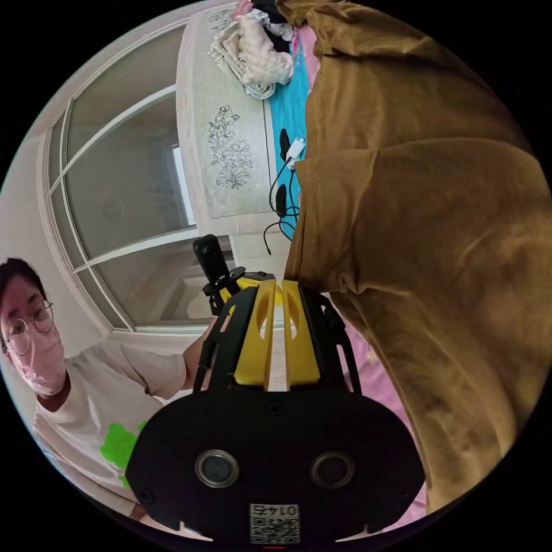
Question: Range to pixel column 271, row 142? Round it.
Answer: 59 centimeters.

Question: What is the true 3D distance from pixel column 231, row 237 to pixel column 240, row 307? Round it.
Answer: 107 centimeters.

Question: If you measured from the camera, would pixel column 231, row 237 or pixel column 210, row 202 be closer?
Answer: Pixel column 210, row 202.

Question: Compute the depth of pixel column 206, row 218 in camera coordinates. Round it.
Answer: 85 centimeters.

Question: Which one's further back, pixel column 333, row 365 or pixel column 288, row 166?
Answer: Pixel column 288, row 166.

Question: How far does pixel column 240, row 307 lie from the point of view of this shot? Round it.
Answer: 9 centimeters.

